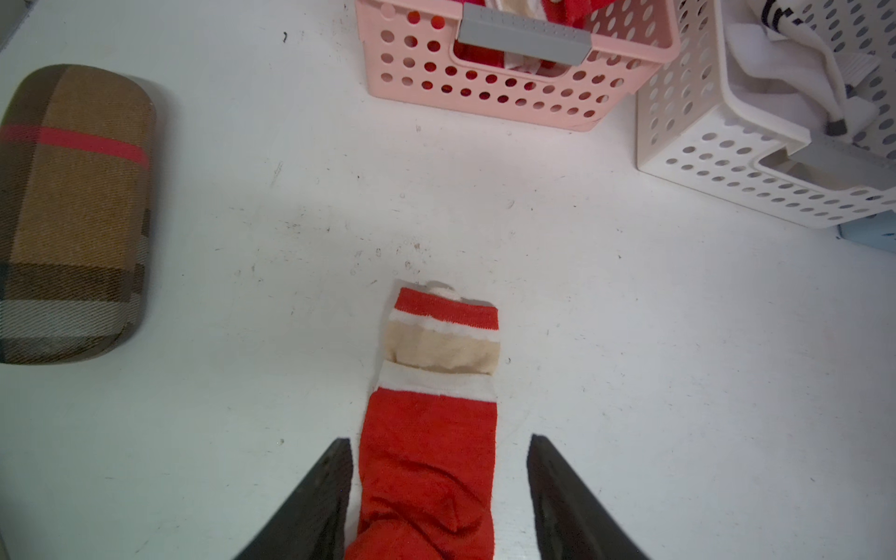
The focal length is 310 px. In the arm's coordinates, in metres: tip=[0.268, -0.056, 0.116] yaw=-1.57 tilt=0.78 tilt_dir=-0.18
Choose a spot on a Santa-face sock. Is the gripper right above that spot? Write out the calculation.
Santa-face sock: at (428, 417)
Going straight down, the gripper lands at: (414, 416)
Gap right in the picture ≈ 0.009 m
Gap up in the picture ≈ 0.000 m
Picture right, in the arm's axes = (cos(yaw), sin(yaw)) = (cos(-1.57), sin(-1.57)) = (0.001, -1.000)
Picture up, in the arm's axes = (-sin(yaw), cos(yaw)) = (1.000, 0.001)
Move = gap right × picture right + gap up × picture up = 0.009 × (0.001, -1.000) + 0.000 × (1.000, 0.001) = (0.000, -0.009) m
Target = tip + move = (0.268, -0.056) + (0.000, -0.009) = (0.268, -0.065) m
Length of the move = √(0.000² + (-0.009)²) = 0.009 m
Lined up (within 0.02 m)? 0.009 < 0.02, so yes
